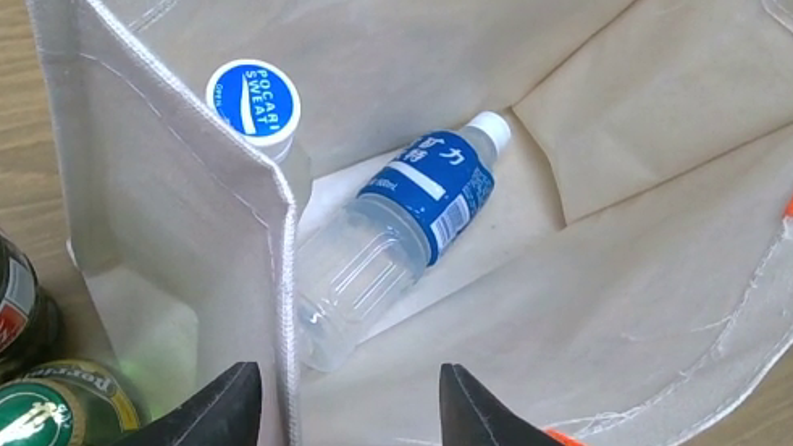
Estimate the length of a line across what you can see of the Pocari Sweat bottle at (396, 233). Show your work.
Physical size ≈ 6.1 cm
Edge pixels: (355, 195), (430, 264)
Size in the image = √((430 - 355)² + (264 - 195)²) = 102 px
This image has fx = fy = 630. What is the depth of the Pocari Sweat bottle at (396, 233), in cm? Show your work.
Depth = focal length · physical size / size in the image = 630 · 6.1 / 102 = 37.7 cm
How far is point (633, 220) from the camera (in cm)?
37.7
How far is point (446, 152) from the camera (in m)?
0.389
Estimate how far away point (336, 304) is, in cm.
35.2
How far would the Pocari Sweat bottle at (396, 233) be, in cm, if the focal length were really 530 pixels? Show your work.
Depth = focal length · physical size / size in the image = 530 · 6.1 / 102 = 31.7 cm
